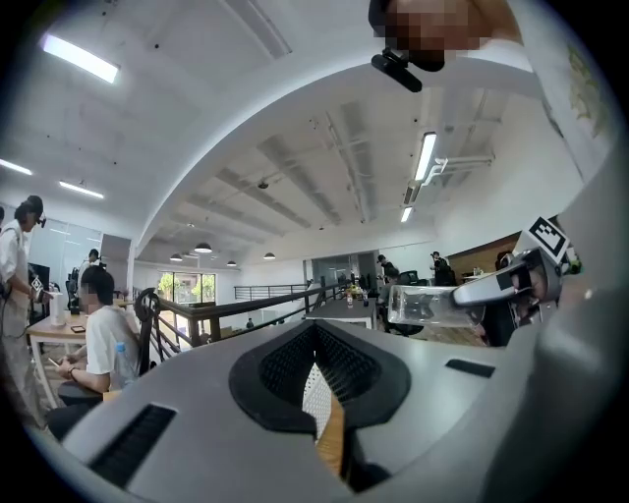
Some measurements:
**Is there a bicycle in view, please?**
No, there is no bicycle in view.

**Please tell me whether the point at 427,303 or point 348,173 is farther from the camera.**
point 348,173

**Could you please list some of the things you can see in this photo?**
I can see several people, desks, a dark railing, ceiling lights, a clear container, a bottle and a black-and-white square marker.

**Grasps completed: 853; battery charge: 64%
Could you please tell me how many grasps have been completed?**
853 grasps.

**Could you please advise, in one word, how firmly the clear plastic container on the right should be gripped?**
Gently.

**Range to point 300,156? I need it in metres. No need to be exact.**
approximately 2.8m

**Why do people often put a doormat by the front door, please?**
A doormat lets people wipe their shoes so that less dirt is brought inside.

